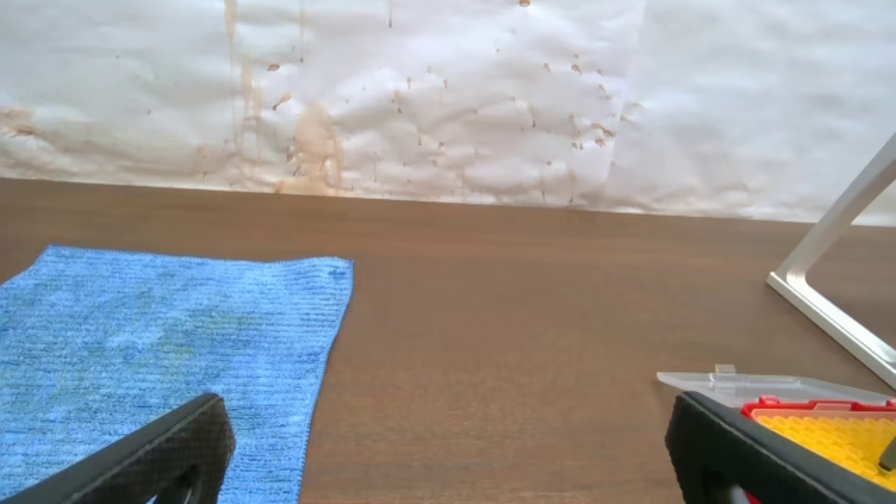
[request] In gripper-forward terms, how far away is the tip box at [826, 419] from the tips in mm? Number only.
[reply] 153
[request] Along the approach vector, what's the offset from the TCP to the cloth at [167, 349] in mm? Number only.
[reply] 188
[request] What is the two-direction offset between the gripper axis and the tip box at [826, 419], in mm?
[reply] 237 to the right, then 147 down
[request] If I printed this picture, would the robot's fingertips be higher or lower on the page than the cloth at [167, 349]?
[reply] lower
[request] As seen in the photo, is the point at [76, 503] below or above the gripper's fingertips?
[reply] below
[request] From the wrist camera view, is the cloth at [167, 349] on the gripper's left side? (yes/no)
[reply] yes
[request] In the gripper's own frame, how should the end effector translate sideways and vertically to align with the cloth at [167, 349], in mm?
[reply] 217 to the left, then 143 down
